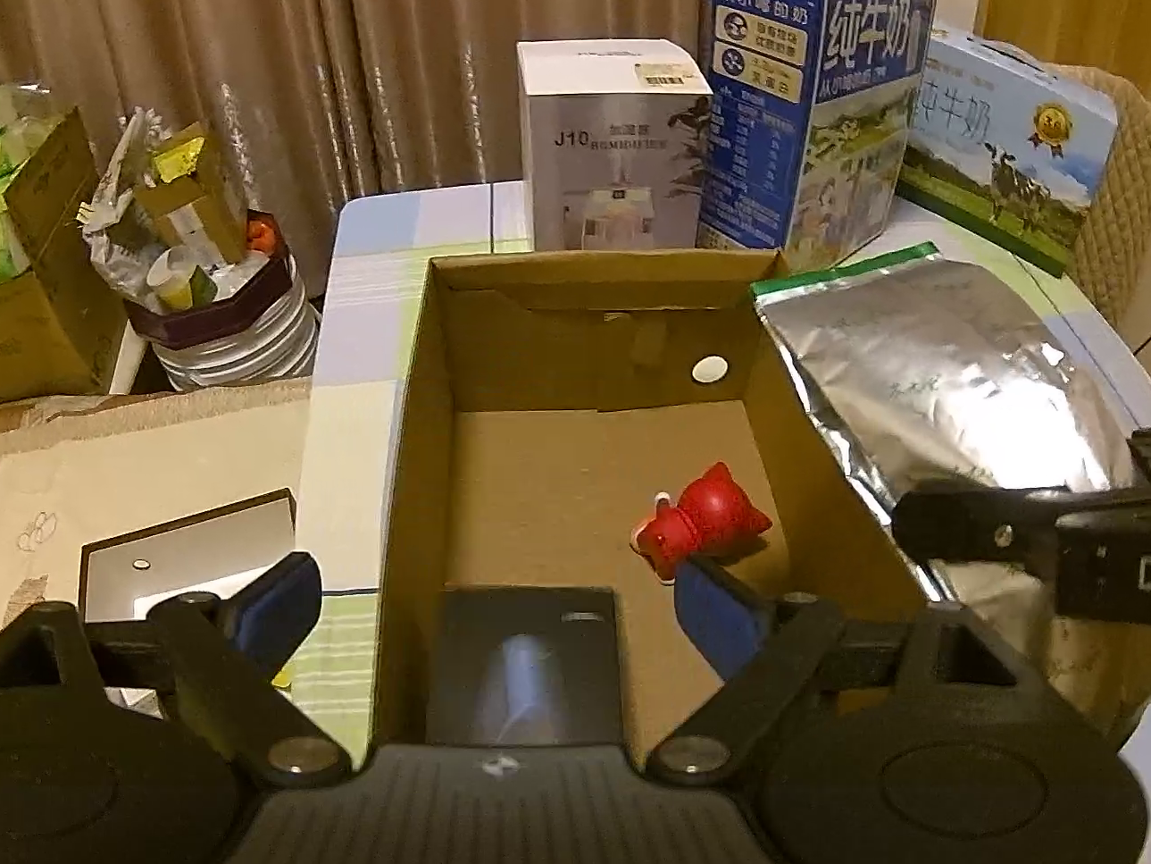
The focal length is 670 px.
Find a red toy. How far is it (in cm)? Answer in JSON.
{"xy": [713, 515], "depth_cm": 35.7}
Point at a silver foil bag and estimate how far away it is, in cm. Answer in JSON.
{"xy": [921, 365], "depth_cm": 16.4}
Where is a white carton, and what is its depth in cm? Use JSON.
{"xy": [613, 115], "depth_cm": 43.8}
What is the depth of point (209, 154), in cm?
94.8
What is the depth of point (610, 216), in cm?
50.0
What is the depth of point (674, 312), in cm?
39.9
